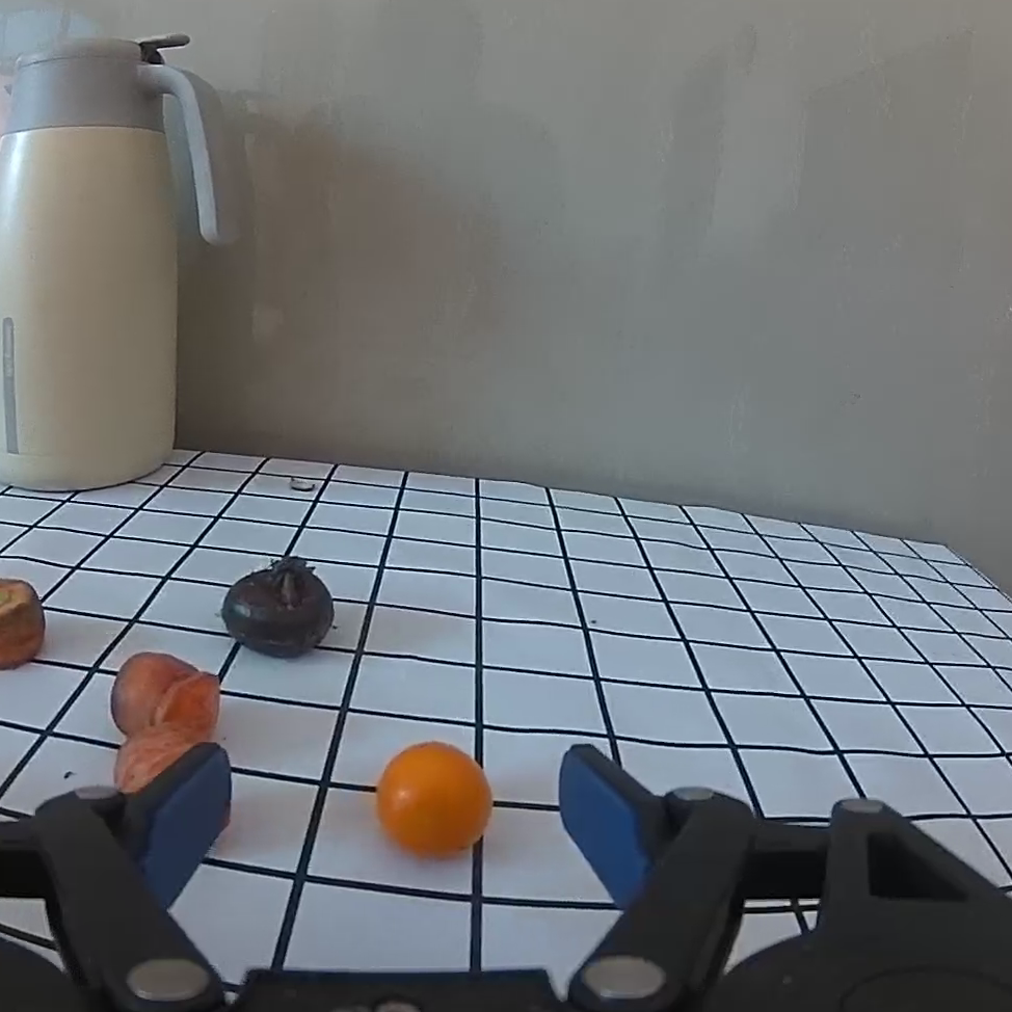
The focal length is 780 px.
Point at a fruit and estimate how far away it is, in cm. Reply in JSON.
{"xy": [431, 790], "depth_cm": 20.0}
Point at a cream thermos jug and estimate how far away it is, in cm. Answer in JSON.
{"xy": [74, 260], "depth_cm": 38.4}
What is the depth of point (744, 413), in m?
0.513
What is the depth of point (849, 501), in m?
0.528
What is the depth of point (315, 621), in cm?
29.4
